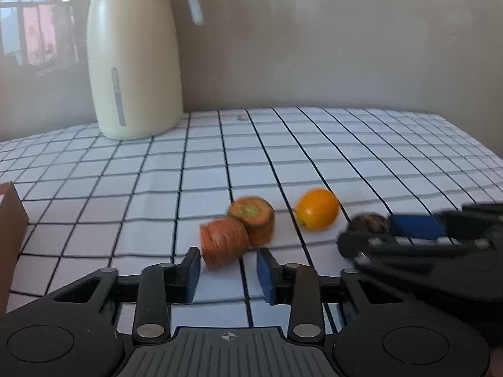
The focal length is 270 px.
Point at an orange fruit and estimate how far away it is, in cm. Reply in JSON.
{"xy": [317, 209], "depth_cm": 18.8}
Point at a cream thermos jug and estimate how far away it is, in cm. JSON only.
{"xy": [131, 29], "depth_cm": 27.3}
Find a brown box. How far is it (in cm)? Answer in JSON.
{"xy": [10, 219], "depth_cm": 17.2}
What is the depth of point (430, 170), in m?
0.276
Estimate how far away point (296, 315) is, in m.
0.069
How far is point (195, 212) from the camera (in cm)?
22.7
